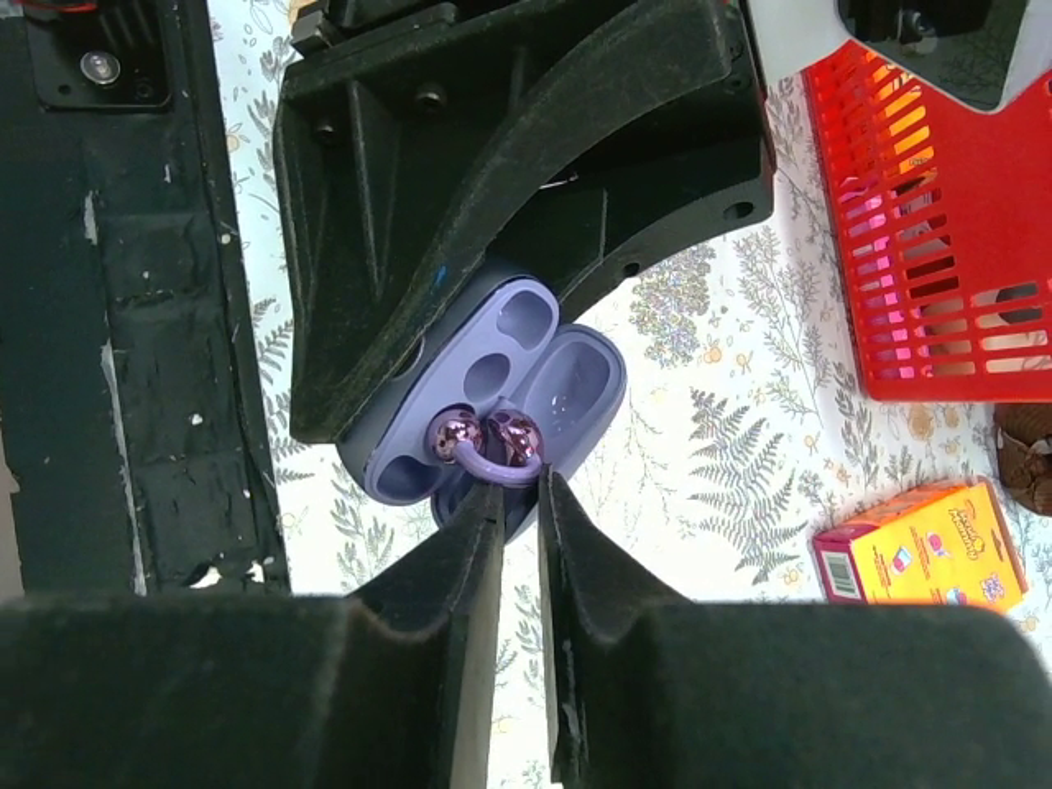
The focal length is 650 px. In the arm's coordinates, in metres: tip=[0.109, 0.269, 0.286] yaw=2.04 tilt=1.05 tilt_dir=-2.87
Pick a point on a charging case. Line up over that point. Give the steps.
Charging case: pixel (498, 346)
Where the gripper would land: (520, 484)
Gap right in the image: about -0.007 m
Gap up in the image: about 0.030 m
Image right, in the arm's axes = (cos(yaw), sin(yaw)) = (cos(2.04), sin(2.04)) = (-0.452, 0.892)
Image up, in the arm's axes = (-sin(yaw), cos(yaw)) = (-0.892, -0.452)
Move = gap right * image right + gap up * image up = -0.007 * (-0.452, 0.892) + 0.030 * (-0.892, -0.452) = (-0.024, -0.020) m
Target = tip + move = (0.109, 0.269) + (-0.024, -0.020) = (0.085, 0.249) m
Distance to move = sqrt((-0.024)^2 + (-0.020)^2) = 0.031 m
Lined up to begin with (within 0.02 m)? 0.031 >= 0.02, so no
